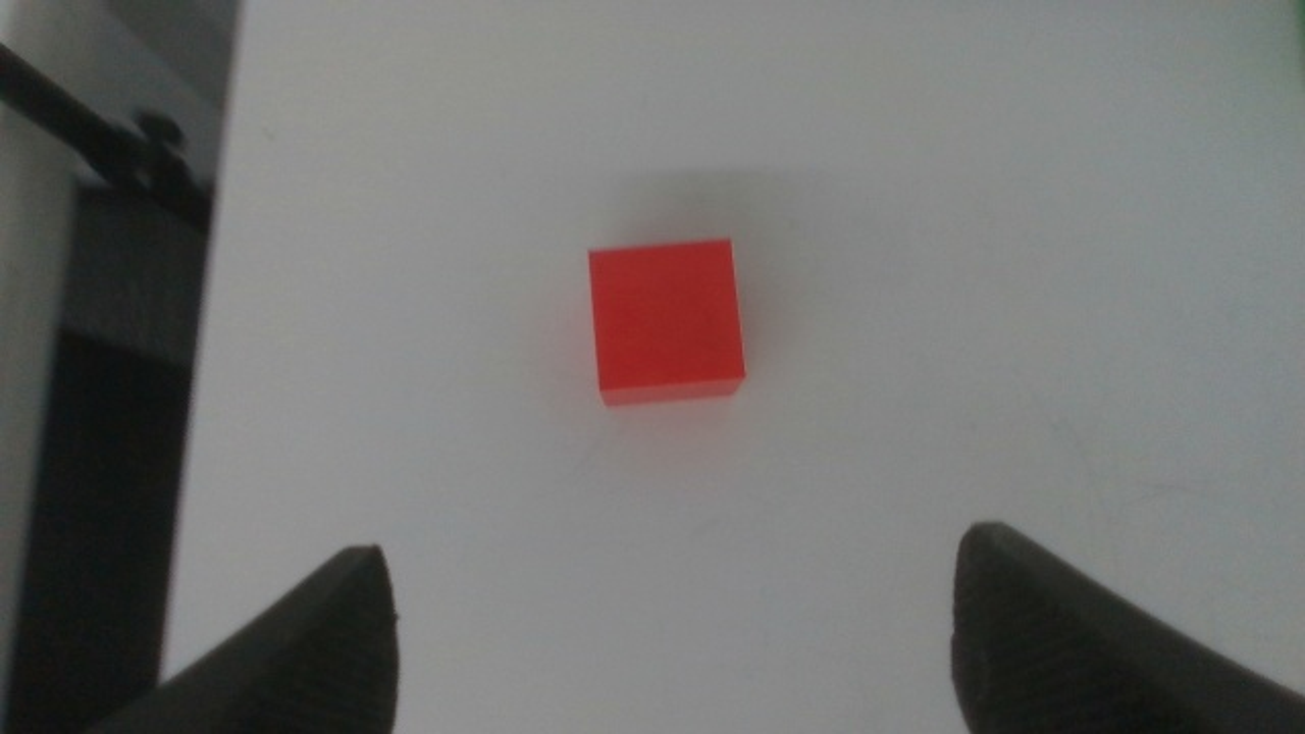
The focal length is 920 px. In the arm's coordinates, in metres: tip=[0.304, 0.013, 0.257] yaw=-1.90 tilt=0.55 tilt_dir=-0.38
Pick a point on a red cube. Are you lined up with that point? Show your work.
Red cube: at (667, 335)
Where the gripper would land: (652, 565)
Gap right in the picture: about 0.006 m
Gap up in the picture: about 0.075 m
Picture right, in the arm's axes = (cos(yaw), sin(yaw)) = (cos(-1.90), sin(-1.90)) = (-0.323, -0.946)
Picture up, in the arm's axes = (-sin(yaw), cos(yaw)) = (0.946, -0.323)
Move = gap right * picture right + gap up * picture up = 0.006 * (-0.323, -0.946) + 0.075 * (0.946, -0.323) = (0.069, -0.030) m
New position = tip + move = (0.304, 0.013) + (0.069, -0.030) = (0.373, -0.017) m
Length of the move = sqrt(0.069^2 + (-0.030)^2) = 0.075 m
Lined up (within 0.02 m)? 0.075 >= 0.02, so no
